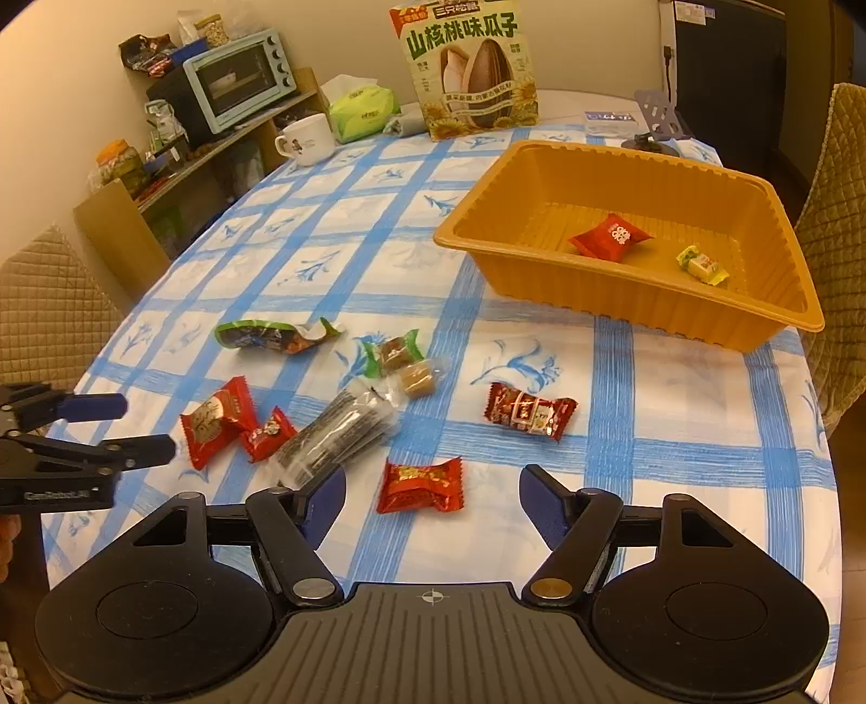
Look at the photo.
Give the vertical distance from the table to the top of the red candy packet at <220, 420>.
around 3.1 cm

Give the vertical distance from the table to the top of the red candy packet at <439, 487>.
around 1.9 cm

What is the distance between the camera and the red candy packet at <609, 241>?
around 30.5 cm

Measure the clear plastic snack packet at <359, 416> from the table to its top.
around 2.3 cm

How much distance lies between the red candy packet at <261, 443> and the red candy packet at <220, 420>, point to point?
around 4.1 cm

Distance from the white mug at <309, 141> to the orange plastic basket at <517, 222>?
around 48.5 cm

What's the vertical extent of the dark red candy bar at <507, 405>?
around 1.7 cm

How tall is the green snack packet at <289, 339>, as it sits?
around 3.6 cm

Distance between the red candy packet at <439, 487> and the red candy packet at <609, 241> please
around 24.3 cm

